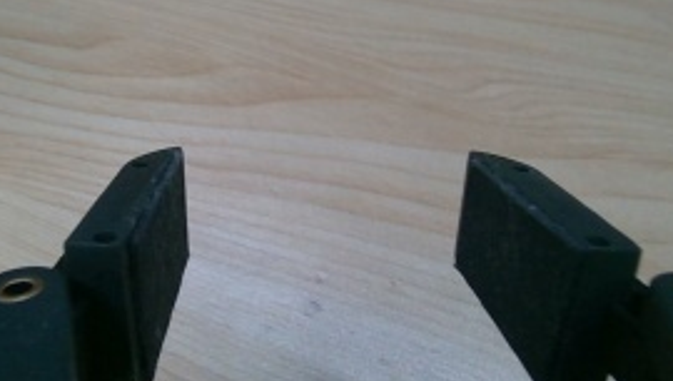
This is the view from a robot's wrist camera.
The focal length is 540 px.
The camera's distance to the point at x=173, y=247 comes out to 0.09 metres.
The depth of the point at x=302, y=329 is 0.15 metres.
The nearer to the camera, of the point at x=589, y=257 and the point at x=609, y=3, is the point at x=589, y=257.
